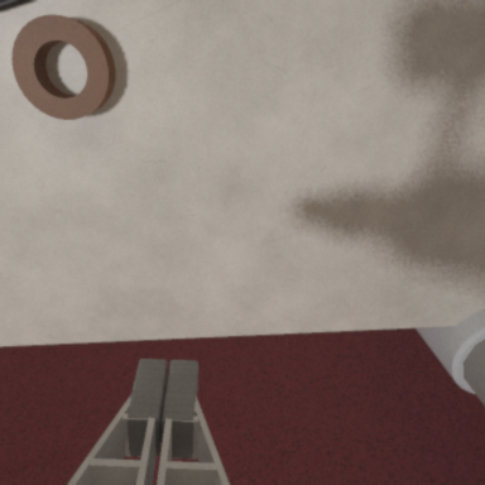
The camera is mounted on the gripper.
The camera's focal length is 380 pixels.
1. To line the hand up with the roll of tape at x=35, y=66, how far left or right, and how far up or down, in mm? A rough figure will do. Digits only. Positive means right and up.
(-94, 88)
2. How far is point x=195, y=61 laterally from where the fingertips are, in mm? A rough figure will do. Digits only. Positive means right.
2
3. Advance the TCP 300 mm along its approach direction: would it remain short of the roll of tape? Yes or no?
No
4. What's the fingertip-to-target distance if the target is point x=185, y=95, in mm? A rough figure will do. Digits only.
191
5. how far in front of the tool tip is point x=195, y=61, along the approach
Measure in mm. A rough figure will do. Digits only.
178
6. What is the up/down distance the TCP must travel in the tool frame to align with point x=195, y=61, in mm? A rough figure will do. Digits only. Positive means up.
91
